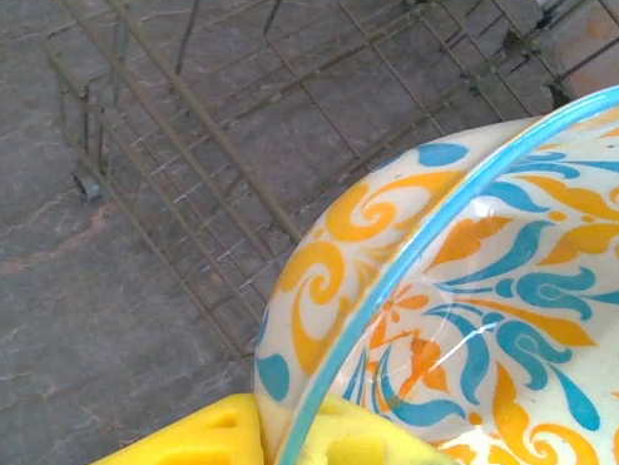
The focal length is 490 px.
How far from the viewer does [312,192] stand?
0.50 m

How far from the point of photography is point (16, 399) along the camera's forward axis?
0.34 metres

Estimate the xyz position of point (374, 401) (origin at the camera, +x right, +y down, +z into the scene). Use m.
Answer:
(0.018, 0.047, 0.139)

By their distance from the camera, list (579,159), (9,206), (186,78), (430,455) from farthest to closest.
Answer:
1. (186,78)
2. (9,206)
3. (579,159)
4. (430,455)

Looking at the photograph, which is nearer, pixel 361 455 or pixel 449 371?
pixel 361 455

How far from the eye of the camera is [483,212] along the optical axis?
131 mm

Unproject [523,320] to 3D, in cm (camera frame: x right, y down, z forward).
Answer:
(6.1, 2.5, 14.5)

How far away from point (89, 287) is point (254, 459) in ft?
1.20

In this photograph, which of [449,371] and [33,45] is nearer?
[449,371]

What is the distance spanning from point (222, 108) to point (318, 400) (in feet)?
1.49

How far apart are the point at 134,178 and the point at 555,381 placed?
376 mm

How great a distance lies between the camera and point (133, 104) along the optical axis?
45.0 cm

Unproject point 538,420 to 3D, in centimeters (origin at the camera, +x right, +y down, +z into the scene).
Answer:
(6.3, 5.2, 14.1)

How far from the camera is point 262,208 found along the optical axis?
0.47 metres

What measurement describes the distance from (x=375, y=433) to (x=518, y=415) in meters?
0.09

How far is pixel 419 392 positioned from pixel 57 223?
1.142ft

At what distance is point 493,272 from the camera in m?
0.14

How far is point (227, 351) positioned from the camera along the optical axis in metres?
0.42

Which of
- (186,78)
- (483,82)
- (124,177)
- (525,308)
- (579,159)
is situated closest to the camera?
(579,159)

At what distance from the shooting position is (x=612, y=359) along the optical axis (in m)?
0.14

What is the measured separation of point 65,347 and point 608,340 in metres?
0.36

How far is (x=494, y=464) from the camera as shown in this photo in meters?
0.14
